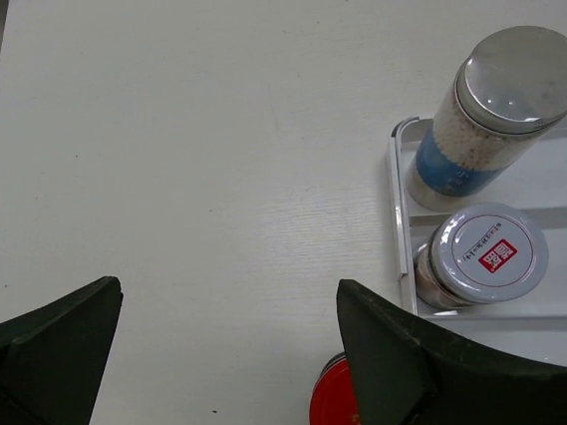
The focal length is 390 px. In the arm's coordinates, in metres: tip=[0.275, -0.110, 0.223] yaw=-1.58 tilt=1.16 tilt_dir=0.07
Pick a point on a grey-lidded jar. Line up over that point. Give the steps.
Grey-lidded jar: pixel (505, 97)
Spot straight below the gripper: (278, 325)
Error right in the picture: about 0.133 m
Error up in the picture: about 0.102 m
Picture right, in the arm's axes = (cos(yaw), sin(yaw)) = (cos(-1.58), sin(-1.58)) = (-0.009, -1.000)
Picture up, in the arm's axes = (-sin(yaw), cos(yaw)) = (1.000, -0.009)
Move = error right * picture right + error up * picture up = 0.133 * (-0.009, -1.000) + 0.102 * (1.000, -0.009) = (0.101, -0.134) m
Target = tip + move = (0.275, -0.110) + (0.101, -0.134) = (0.376, -0.244) m
Distance to move = sqrt(0.101^2 + (-0.134)^2) = 0.168 m
Lined up before moving (within 0.02 m)? 0.168 >= 0.02, so no
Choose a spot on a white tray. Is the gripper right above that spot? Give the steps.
White tray: pixel (525, 326)
Spot straight below the gripper: (278, 325)
Error right in the picture: about 0.196 m
Error up in the picture: about -0.003 m
Picture right, in the arm's axes = (cos(yaw), sin(yaw)) = (cos(-1.58), sin(-1.58)) = (-0.009, -1.000)
Picture up, in the arm's axes = (-sin(yaw), cos(yaw)) = (1.000, -0.009)
Move = error right * picture right + error up * picture up = 0.196 * (-0.009, -1.000) + (-0.003) * (1.000, -0.009) = (-0.005, -0.196) m
Target = tip + move = (0.275, -0.110) + (-0.005, -0.196) = (0.270, -0.306) m
Distance to move = sqrt((-0.005)^2 + (-0.196)^2) = 0.196 m
Lined up (within 0.02 m)? 0.196 >= 0.02, so no
